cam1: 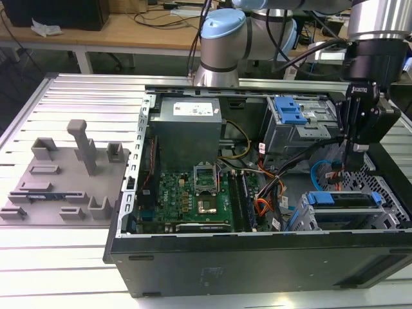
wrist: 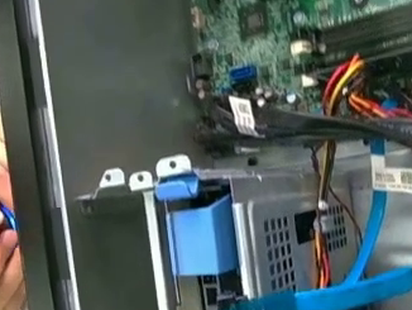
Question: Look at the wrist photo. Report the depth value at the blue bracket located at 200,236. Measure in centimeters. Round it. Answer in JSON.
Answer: {"answer_cm": 20}

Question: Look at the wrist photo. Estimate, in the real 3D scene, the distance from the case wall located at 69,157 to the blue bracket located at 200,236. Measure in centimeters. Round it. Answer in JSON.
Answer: {"answer_cm": 8}

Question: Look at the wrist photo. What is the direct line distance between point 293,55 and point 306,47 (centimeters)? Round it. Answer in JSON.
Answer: {"answer_cm": 1}

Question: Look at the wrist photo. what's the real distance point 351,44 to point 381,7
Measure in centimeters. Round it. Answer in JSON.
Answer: {"answer_cm": 3}

